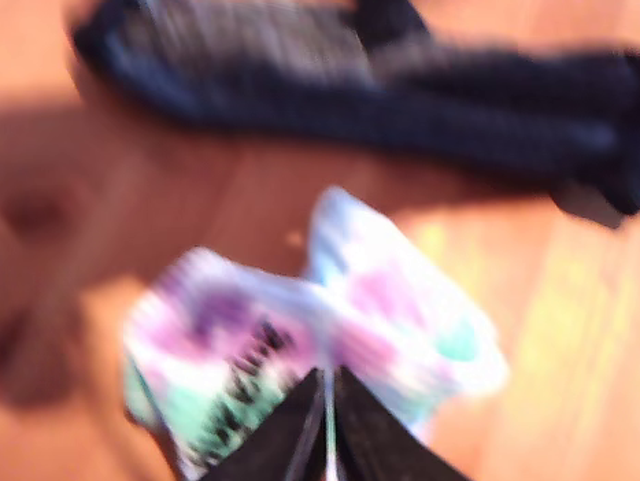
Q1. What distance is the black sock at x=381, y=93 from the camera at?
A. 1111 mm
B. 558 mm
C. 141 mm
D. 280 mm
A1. D

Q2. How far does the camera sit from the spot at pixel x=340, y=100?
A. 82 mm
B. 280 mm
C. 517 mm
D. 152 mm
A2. B

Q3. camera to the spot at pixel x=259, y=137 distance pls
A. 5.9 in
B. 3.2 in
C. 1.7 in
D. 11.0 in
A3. D

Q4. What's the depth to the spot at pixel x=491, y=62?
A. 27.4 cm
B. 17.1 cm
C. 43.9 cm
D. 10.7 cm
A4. A

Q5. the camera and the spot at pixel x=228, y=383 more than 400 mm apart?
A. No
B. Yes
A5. A

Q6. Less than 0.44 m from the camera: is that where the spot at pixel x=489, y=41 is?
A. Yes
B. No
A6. A

